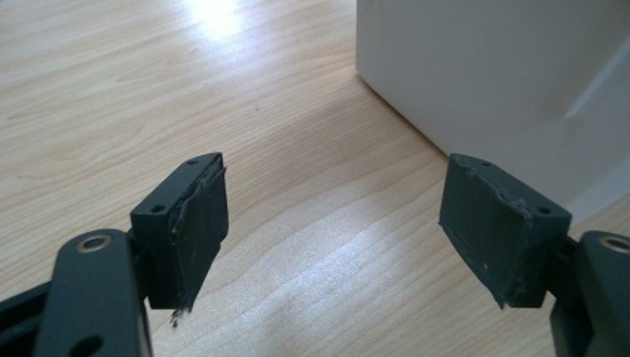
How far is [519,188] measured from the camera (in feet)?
0.268

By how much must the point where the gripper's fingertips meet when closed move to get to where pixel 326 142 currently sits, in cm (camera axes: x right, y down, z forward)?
(0.2, -1.8, 9.4)

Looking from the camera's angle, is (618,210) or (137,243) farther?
(618,210)

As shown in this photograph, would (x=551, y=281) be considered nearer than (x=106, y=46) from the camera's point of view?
Yes

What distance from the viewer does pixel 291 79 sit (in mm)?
236

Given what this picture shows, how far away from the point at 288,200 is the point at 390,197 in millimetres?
56

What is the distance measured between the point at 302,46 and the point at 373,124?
0.098m

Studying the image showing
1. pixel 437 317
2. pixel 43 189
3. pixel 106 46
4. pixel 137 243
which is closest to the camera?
pixel 137 243

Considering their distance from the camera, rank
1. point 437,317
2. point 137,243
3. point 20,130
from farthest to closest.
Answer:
point 20,130 → point 437,317 → point 137,243

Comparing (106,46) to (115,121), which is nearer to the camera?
(115,121)

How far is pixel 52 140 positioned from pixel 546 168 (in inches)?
11.17

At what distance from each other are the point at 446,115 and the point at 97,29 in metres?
0.309

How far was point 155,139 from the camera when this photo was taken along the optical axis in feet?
0.692

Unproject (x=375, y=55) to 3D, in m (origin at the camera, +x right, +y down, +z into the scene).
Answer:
(0.036, -0.073, 0.192)

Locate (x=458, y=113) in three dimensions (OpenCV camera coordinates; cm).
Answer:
(6.9, -3.1, 15.5)

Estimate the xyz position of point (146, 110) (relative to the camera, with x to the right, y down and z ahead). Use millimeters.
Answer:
(-119, -48, 226)

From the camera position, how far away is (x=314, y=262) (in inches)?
6.31

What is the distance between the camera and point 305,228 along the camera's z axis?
0.560ft

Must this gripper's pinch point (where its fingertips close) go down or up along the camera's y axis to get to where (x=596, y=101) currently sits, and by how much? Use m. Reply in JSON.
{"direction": "up", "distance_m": 0.019}

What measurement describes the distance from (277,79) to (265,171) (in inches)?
3.22

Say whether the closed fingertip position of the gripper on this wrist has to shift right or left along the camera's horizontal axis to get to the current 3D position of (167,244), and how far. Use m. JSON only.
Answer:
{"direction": "left", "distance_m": 0.038}

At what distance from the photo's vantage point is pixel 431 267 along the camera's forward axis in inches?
6.13

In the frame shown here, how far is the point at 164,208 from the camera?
73 mm

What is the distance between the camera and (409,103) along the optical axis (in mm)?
186

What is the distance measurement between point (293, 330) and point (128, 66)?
239mm

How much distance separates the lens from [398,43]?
6.61 inches

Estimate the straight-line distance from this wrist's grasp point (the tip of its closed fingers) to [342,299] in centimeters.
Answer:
7.4
